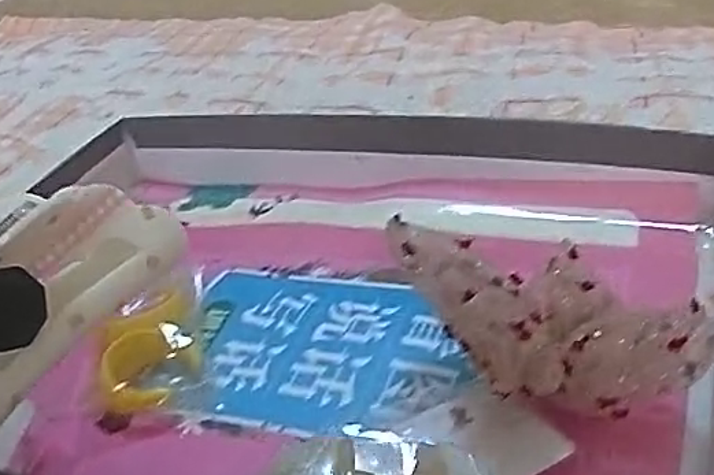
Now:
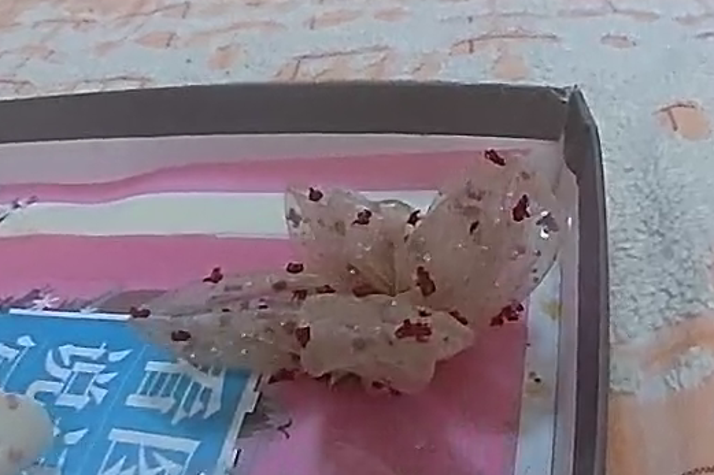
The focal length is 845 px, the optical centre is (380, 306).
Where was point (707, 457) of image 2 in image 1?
out of view
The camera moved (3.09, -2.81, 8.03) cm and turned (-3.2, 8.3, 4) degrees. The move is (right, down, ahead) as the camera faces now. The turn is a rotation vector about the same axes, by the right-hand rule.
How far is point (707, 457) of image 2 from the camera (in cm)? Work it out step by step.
Match in image 1: out of view, so can't triangulate
Estimated depth ≈ 18.0 cm
